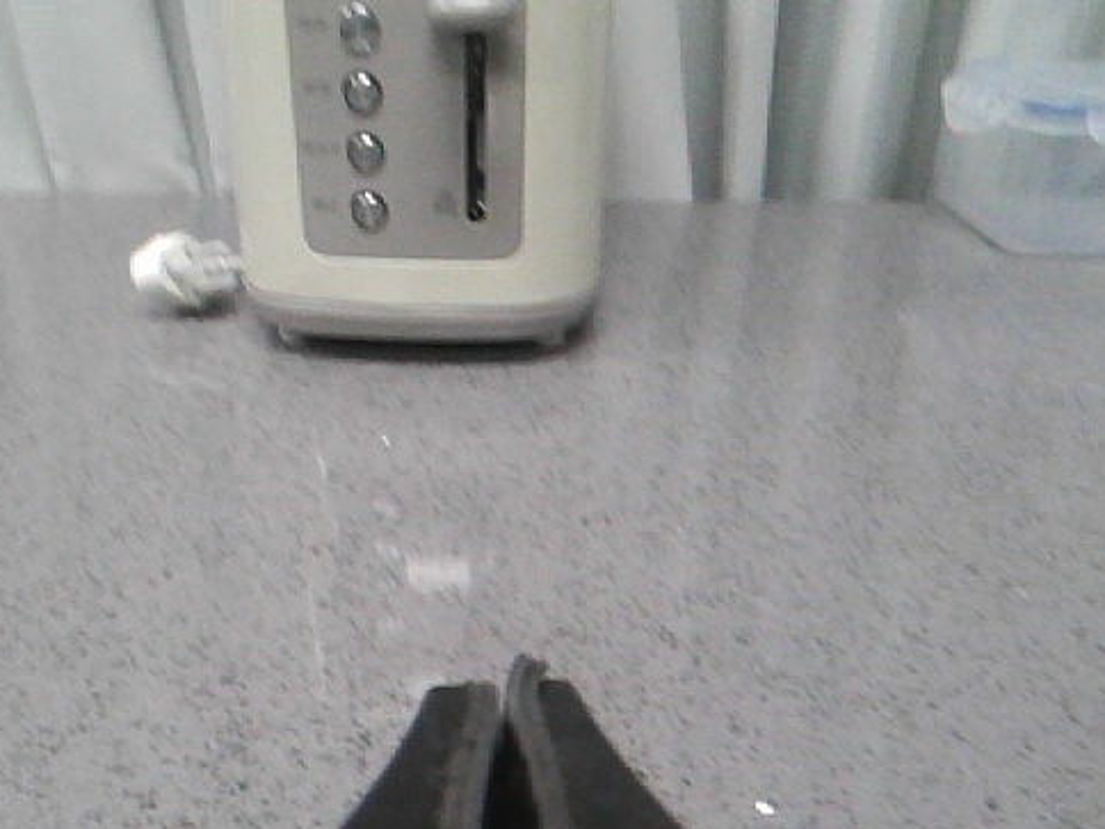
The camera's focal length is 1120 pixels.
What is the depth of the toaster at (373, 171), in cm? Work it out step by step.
Actual size ≈ 13.9 cm
Opposite edges: (236, 171), (601, 171)
Size in pixels = 601 − 236 = 365 px
Distance = focal length × actual size / size in pixels = 1120 × 13.9 / 365 = 42.7 cm
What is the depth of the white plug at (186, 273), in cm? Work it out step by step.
Actual size ≈ 3.4 cm
Opposite edges: (186, 234), (186, 311)
Size in pixels = 311 − 234 = 77 px
Distance = focal length × actual size / size in pixels = 1120 × 3.4 / 77 = 49.5 cm
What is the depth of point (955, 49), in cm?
64.6
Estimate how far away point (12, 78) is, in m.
0.646
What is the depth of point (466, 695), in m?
0.118
